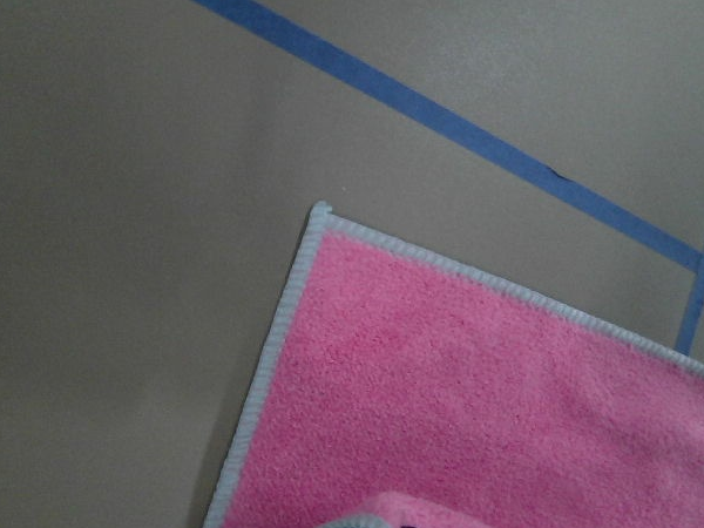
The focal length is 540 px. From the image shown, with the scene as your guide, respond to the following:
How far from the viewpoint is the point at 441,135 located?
21.3 centimetres

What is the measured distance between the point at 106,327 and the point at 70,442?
0.038 metres

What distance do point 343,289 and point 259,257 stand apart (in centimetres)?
3.3

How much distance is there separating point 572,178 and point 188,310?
16.6 cm

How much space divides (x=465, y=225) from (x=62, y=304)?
0.147m

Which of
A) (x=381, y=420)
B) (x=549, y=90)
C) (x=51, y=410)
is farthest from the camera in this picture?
(x=549, y=90)

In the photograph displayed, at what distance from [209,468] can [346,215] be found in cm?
10.1

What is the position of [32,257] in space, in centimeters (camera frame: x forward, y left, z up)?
(16.8, 9.9, 0.2)

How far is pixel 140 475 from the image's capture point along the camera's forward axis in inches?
7.09

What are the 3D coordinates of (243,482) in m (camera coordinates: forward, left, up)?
(0.189, 0.038, -0.076)

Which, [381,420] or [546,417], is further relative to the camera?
[546,417]

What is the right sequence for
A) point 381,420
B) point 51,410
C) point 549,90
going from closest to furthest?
1. point 51,410
2. point 381,420
3. point 549,90

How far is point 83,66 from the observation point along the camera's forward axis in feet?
0.559

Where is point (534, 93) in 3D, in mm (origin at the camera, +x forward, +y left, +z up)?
(226, -76, 71)

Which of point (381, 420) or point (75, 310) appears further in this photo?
point (381, 420)

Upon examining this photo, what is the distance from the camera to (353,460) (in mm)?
202

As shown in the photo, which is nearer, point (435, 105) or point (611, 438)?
point (435, 105)

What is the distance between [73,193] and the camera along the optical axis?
0.171 meters

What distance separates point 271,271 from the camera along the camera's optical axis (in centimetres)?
19.3

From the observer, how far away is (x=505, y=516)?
0.734 feet

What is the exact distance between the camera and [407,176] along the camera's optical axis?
209 millimetres

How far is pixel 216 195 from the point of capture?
0.608 feet

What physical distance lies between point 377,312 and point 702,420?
7.10 inches
